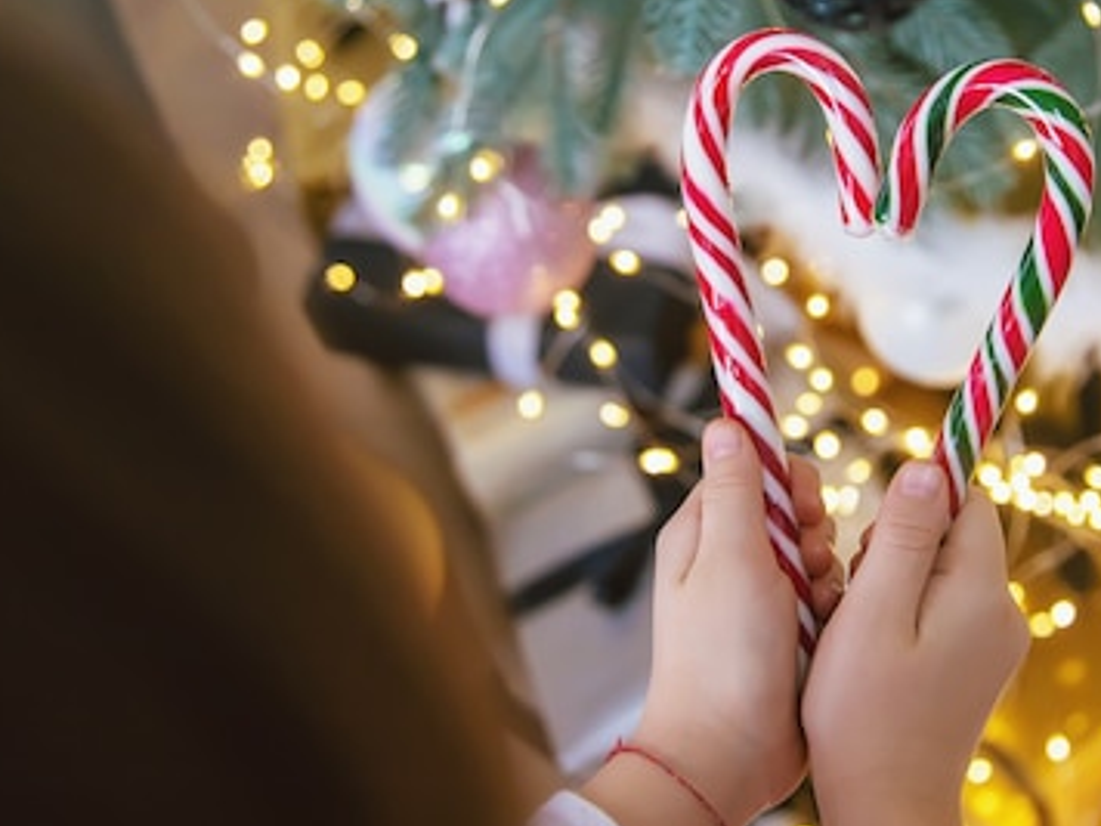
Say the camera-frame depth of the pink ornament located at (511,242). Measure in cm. 121.5 centimeters
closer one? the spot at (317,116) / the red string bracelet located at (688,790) the red string bracelet located at (688,790)
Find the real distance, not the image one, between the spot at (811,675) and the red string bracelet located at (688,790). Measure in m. 0.048 meters
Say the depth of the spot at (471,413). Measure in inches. 62.0 inches
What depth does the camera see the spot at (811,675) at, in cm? 82.0 centimeters
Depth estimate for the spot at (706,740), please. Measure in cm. 82.5 centimeters
